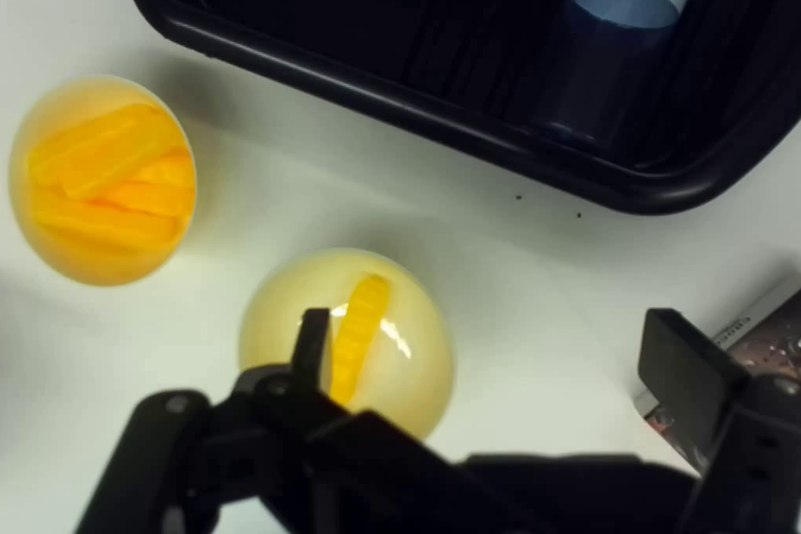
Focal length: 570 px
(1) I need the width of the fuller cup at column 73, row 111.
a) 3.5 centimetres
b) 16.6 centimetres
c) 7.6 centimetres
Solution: c
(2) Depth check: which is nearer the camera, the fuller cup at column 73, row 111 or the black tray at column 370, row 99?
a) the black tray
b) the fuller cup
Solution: a
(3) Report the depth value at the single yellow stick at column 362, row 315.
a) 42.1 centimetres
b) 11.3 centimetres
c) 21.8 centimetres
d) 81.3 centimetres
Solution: c
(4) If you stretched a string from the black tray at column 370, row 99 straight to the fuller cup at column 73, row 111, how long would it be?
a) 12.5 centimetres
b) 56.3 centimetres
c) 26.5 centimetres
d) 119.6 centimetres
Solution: a
